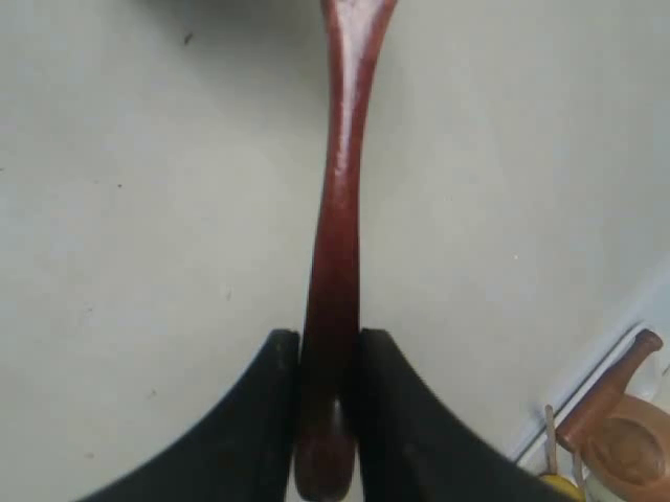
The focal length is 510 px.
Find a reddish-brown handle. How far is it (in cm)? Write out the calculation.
Location: (597, 405)
Edges: (562, 446), (654, 335)
Size in pixels = sqrt((654 - 562)^2 + (446 - 335)^2) = 144 px
Physical size ≈ 14.5 cm
Distance = focal length * physical size / size in pixels = 510 * 14.5 / 144 = 51.4 cm
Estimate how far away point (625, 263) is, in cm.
48.3
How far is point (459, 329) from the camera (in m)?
0.370
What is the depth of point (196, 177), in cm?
21.0
